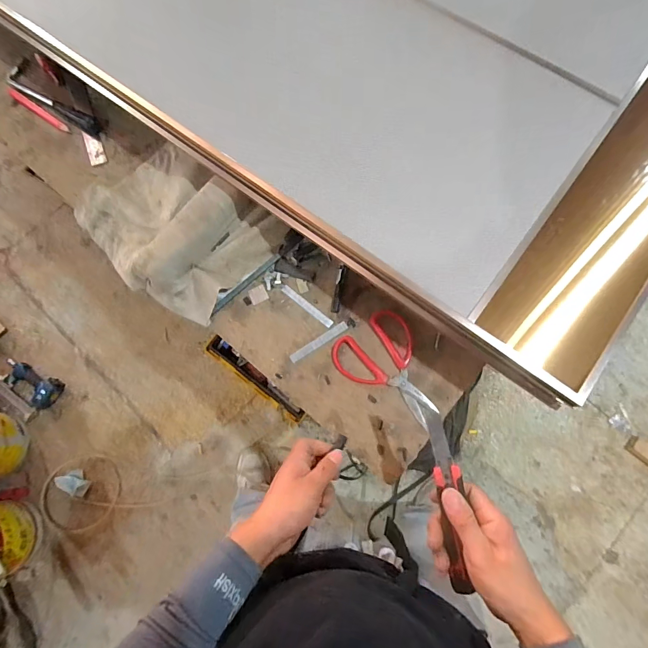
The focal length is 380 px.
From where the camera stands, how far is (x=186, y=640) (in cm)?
36.0

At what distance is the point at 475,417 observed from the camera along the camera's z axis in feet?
4.678

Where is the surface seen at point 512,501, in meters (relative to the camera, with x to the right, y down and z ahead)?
(0.656, 0.618, 1.327)

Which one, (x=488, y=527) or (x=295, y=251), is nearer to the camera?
(x=488, y=527)

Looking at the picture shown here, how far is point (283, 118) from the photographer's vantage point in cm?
62.7

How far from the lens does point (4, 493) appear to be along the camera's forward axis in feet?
4.600

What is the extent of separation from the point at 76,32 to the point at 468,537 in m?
1.053

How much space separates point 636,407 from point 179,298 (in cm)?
166.7

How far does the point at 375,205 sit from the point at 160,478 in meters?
1.286

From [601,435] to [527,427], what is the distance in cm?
26.5

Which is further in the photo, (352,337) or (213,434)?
(213,434)

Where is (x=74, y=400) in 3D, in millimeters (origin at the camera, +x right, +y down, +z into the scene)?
(-976, 301, 1493)

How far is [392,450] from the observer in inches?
22.07

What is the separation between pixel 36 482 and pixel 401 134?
65.43 inches

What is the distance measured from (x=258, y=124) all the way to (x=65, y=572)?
166.1 cm

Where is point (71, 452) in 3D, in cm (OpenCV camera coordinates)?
(-95.1, 48.4, 143.8)

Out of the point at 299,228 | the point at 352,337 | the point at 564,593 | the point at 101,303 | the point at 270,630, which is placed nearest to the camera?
the point at 270,630

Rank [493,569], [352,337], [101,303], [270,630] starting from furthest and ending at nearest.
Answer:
[101,303] → [352,337] → [493,569] → [270,630]

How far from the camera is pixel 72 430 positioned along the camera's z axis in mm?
1465

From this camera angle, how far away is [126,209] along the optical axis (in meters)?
0.674

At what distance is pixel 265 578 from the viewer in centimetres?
44.0

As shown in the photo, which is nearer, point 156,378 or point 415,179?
point 415,179

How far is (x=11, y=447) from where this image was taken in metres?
1.341
